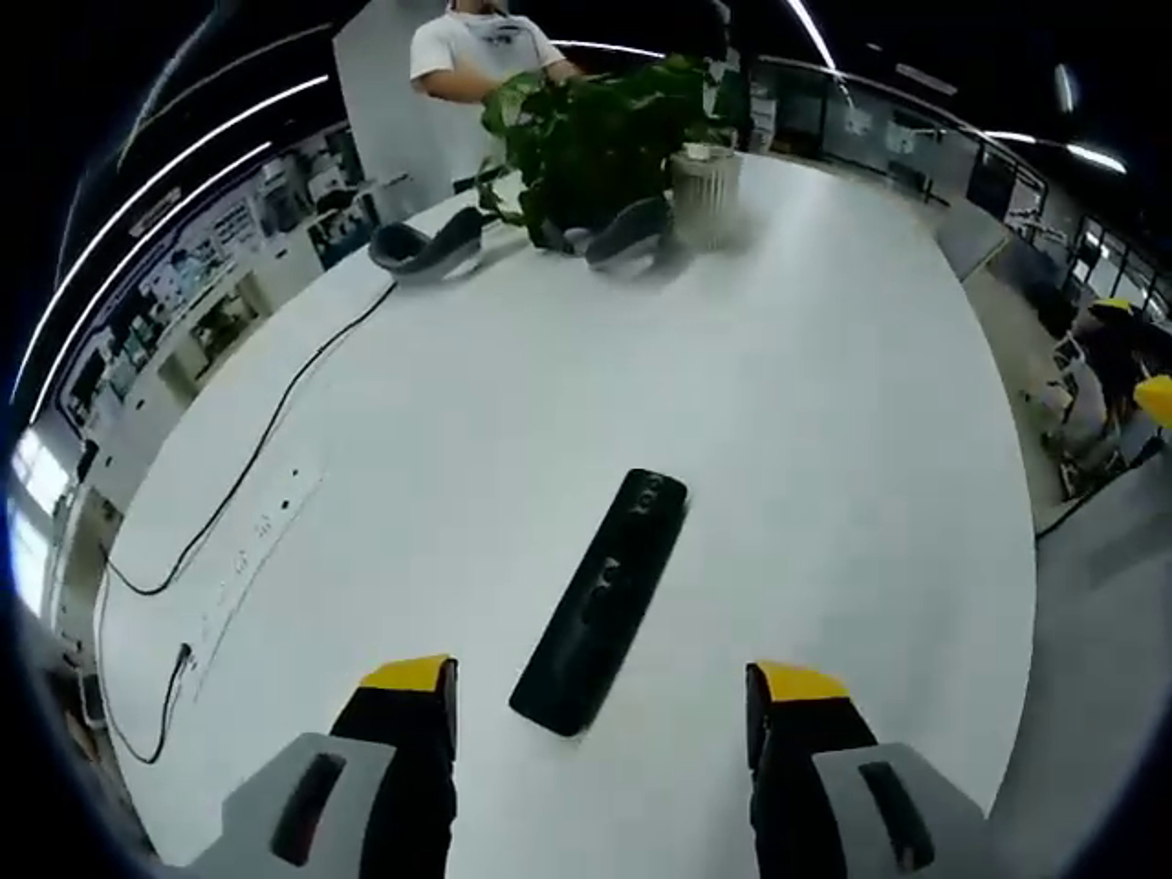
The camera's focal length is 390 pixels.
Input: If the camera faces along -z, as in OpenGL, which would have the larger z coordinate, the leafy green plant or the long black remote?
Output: the long black remote
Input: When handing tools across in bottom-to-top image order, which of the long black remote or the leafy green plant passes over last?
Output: the leafy green plant
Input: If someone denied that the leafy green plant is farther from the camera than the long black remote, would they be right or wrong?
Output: wrong
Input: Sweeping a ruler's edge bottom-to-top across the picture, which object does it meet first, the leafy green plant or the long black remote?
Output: the long black remote
